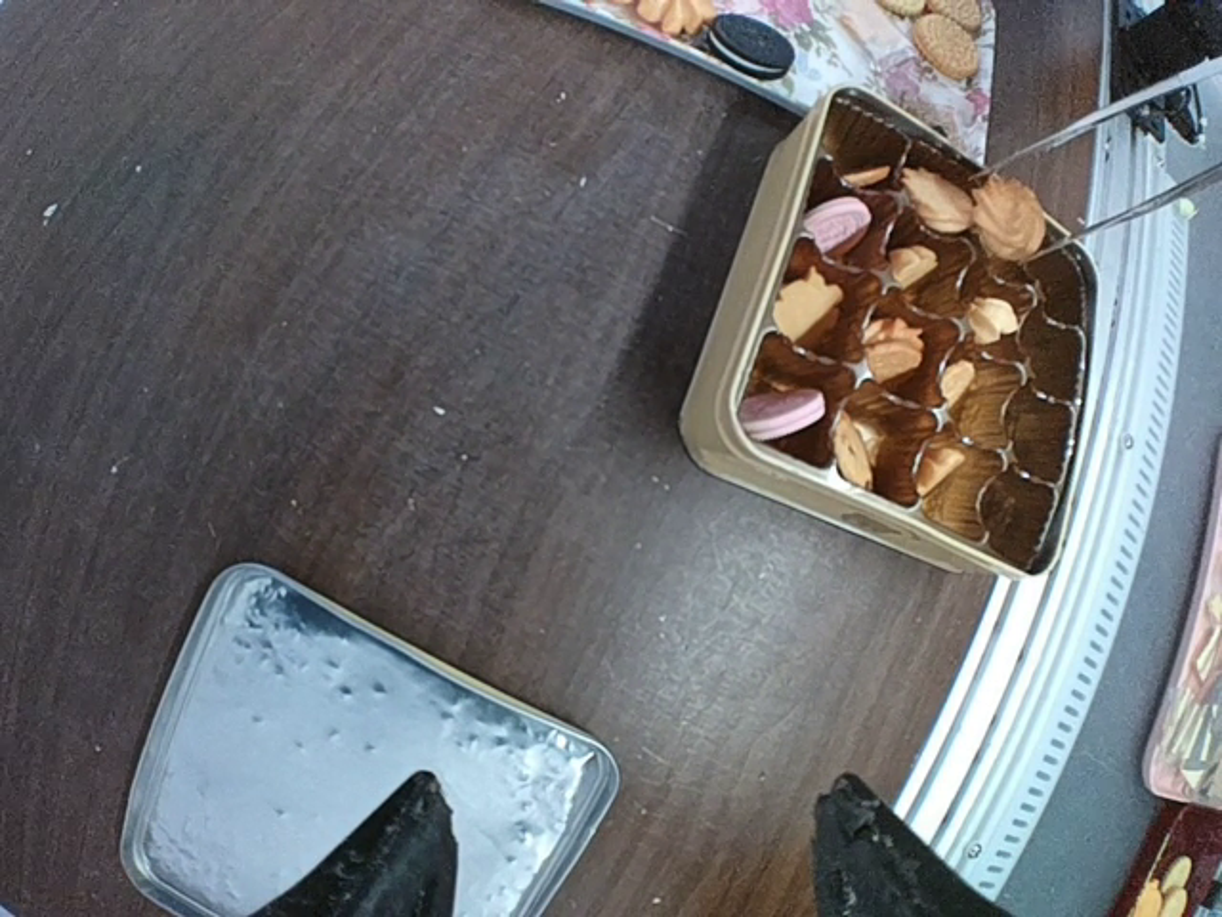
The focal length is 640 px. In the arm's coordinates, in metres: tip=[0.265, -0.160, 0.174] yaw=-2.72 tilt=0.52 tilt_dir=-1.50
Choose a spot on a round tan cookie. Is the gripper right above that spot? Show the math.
Round tan cookie: at (940, 39)
Spot straight below the gripper: (555, 632)
Error right in the image ≈ 0.226 m
Error up in the image ≈ 0.343 m
Image right, in the arm's axes = (cos(yaw), sin(yaw)) = (cos(-2.72), sin(-2.72)) = (-0.912, -0.409)
Image up, in the arm's axes = (-sin(yaw), cos(yaw)) = (0.409, -0.912)
Move = error right · image right + error up · image up = 0.226 · (-0.912, -0.409) + 0.343 · (0.409, -0.912) = (-0.066, -0.405) m
Target = tip + move = (0.265, -0.160) + (-0.066, -0.405) = (0.199, -0.565) m
Length of the move = √((-0.066)² + (-0.405)²) = 0.410 m
Lined up (within 0.02 m)? 0.410 ≥ 0.02, so no
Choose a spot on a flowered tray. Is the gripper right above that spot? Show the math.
Flowered tray: at (846, 42)
Spot straight below the gripper: (555, 632)
Error right in the image ≈ 0.158 m
Error up in the image ≈ 0.320 m
Image right, in the arm's axes = (cos(yaw), sin(yaw)) = (cos(-2.72), sin(-2.72)) = (-0.912, -0.409)
Image up, in the arm's axes = (-sin(yaw), cos(yaw)) = (0.409, -0.912)
Move = error right · image right + error up · image up = 0.158 · (-0.912, -0.409) + 0.320 · (0.409, -0.912) = (-0.013, -0.356) m
Target = tip + move = (0.265, -0.160) + (-0.013, -0.356) = (0.252, -0.516) m
Length of the move = √((-0.013)² + (-0.356)²) = 0.356 m
Lined up (within 0.02 m)? 0.356 ≥ 0.02, so no
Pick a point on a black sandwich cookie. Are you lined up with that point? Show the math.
Black sandwich cookie: at (745, 42)
Spot straight below the gripper: (555, 632)
Error right in the image ≈ 0.082 m
Error up in the image ≈ 0.276 m
Image right, in the arm's axes = (cos(yaw), sin(yaw)) = (cos(-2.72), sin(-2.72)) = (-0.912, -0.409)
Image up, in the arm's axes = (-sin(yaw), cos(yaw)) = (0.409, -0.912)
Move = error right · image right + error up · image up = 0.082 · (-0.912, -0.409) + 0.276 · (0.409, -0.912) = (0.038, -0.285) m
Target = tip + move = (0.265, -0.160) + (0.038, -0.285) = (0.303, -0.445) m
Length of the move = √(0.038² + (-0.285)²) = 0.288 m
Lined up (within 0.02 m)? 0.288 ≥ 0.02, so no
